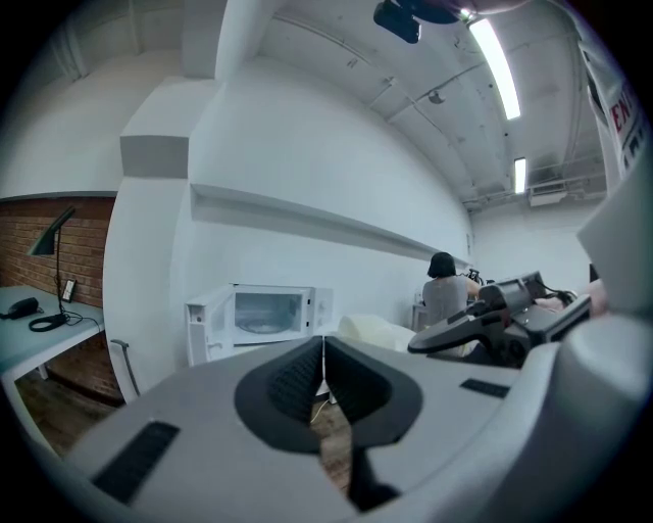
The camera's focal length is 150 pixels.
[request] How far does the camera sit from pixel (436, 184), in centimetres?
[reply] Roughly 209.9 centimeters from the viewpoint.
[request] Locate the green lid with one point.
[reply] I can't spot any green lid.
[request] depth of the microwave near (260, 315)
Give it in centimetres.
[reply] The microwave near (260, 315) sits about 78.2 centimeters away.
